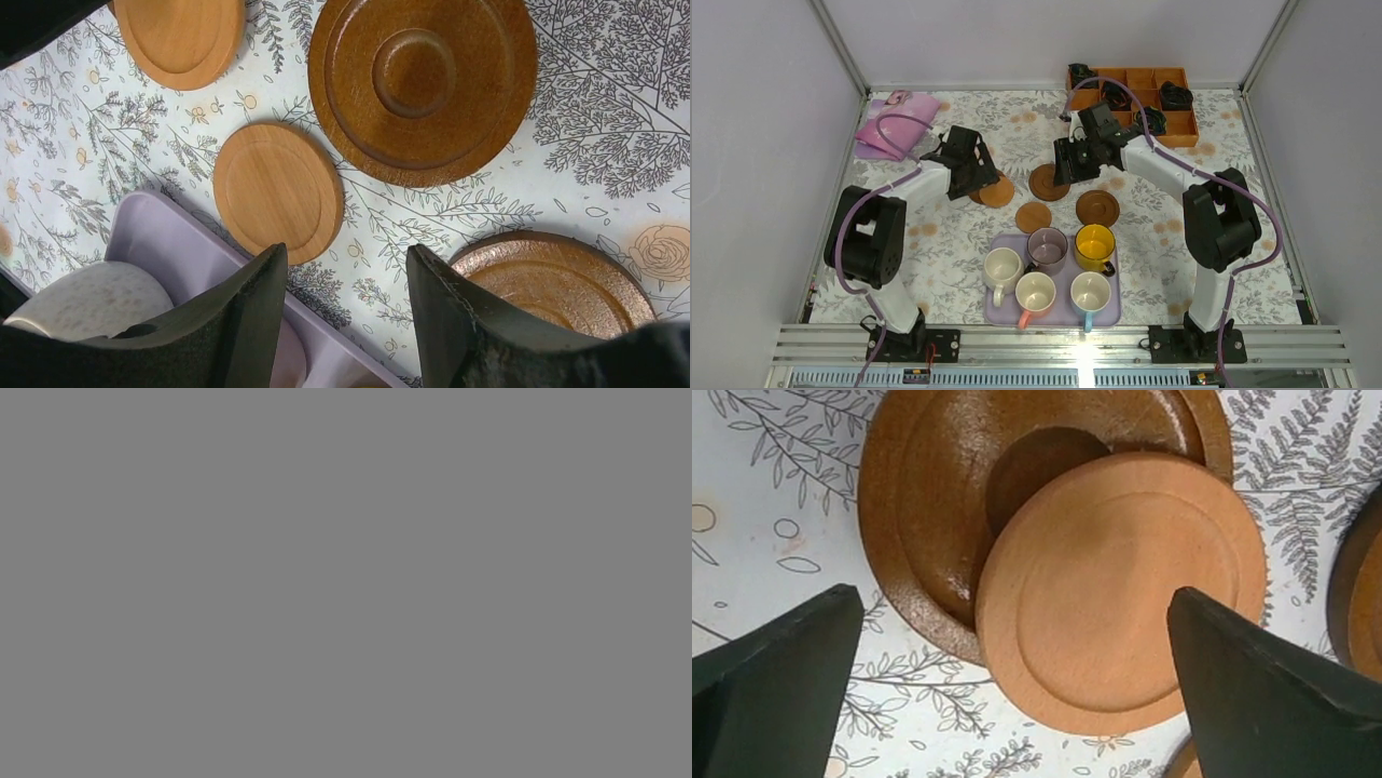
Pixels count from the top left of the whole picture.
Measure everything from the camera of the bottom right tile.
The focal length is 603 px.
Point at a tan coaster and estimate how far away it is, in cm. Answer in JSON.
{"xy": [1121, 593], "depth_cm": 17.5}
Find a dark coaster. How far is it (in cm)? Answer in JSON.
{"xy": [939, 459], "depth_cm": 16.2}
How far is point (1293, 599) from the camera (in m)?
0.214
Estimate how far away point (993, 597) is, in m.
0.166
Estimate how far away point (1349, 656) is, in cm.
21.5
